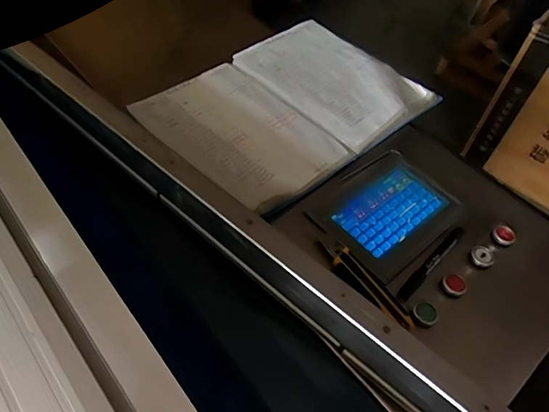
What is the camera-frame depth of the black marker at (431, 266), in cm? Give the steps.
Edge pixels: (461, 228), (399, 298)
Physical span across the line of sight: about 12.0 cm
Apparent span = sqrt((461 - 399)^2 + (298 - 228)^2) = 94 px
Focal length: about 420 px
Depth = focal length * physical span / apparent span = 420 * 12.0 / 94 = 53.6 cm
